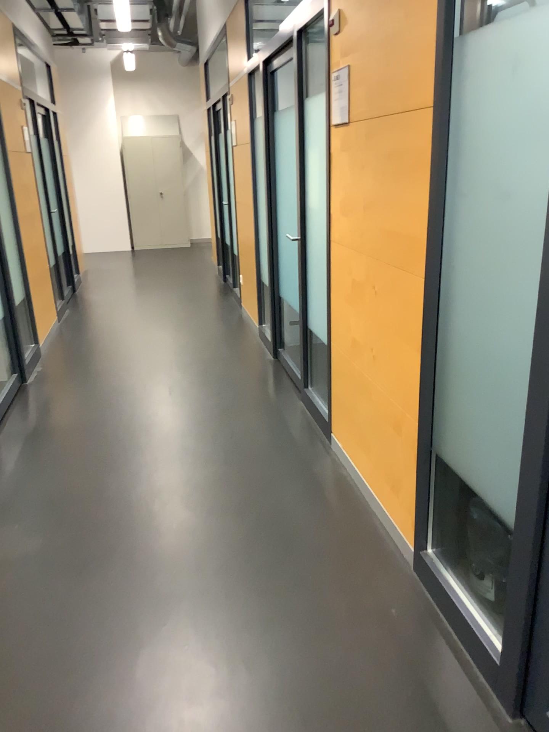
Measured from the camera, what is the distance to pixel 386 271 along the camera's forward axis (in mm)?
2219

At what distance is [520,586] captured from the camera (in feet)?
4.85

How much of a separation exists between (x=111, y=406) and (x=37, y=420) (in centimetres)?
44

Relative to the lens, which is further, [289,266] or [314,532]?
[289,266]

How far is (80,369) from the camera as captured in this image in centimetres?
454

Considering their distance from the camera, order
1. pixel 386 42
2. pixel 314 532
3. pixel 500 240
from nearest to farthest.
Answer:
pixel 500 240 → pixel 386 42 → pixel 314 532

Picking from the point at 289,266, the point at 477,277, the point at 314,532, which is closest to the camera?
the point at 477,277

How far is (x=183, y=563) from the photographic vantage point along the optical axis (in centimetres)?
231

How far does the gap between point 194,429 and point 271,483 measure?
0.78 metres

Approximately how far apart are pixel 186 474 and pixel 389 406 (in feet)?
3.83

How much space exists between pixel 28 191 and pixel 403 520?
3.86m

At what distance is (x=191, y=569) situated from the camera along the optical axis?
2.27 meters

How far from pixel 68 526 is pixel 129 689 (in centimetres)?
96

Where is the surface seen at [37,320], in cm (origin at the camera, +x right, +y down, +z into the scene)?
(-188, -30, 482)

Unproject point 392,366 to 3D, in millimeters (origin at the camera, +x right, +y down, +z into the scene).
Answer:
(433, 29, 2219)

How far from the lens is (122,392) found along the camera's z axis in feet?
13.3

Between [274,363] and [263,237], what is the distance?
3.49 feet

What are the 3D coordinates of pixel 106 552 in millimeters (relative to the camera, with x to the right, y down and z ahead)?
(-661, 765, 2391)

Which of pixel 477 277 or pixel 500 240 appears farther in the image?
pixel 477 277

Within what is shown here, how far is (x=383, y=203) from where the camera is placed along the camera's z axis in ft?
7.19

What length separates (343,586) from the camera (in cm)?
216

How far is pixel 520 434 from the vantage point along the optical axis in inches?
55.7

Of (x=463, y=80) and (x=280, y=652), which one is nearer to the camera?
(x=463, y=80)
